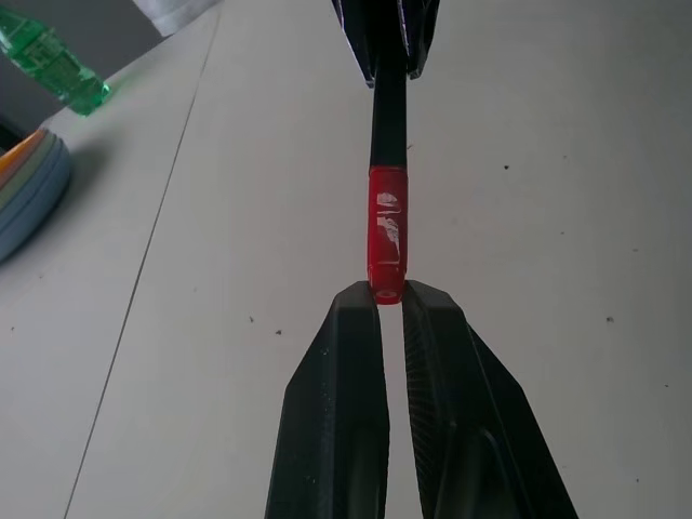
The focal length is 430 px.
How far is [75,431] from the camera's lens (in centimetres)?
19.5

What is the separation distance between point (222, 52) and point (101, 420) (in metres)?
0.33

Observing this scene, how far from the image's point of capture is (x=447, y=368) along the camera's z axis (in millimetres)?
66

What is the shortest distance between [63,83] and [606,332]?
55.3 centimetres

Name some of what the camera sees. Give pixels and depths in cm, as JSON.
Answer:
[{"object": "small red cap", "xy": [386, 231], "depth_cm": 9.6}]

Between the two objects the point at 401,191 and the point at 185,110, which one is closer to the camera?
the point at 401,191

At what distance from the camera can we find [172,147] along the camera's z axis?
0.32m

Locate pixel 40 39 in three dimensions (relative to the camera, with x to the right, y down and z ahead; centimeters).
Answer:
(-30.9, -22.4, 42.6)

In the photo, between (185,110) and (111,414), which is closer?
(111,414)

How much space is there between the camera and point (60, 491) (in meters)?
0.18

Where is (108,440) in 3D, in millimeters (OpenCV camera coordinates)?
(-102, 77, 182)

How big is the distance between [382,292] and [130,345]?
6.64 inches

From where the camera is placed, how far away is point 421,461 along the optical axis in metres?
0.07

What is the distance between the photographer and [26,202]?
0.33 metres

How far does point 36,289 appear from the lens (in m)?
0.29

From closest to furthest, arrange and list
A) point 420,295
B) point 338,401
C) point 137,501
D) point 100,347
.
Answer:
1. point 338,401
2. point 420,295
3. point 137,501
4. point 100,347

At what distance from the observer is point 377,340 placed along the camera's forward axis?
0.07 m

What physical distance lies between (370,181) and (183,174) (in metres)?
0.22
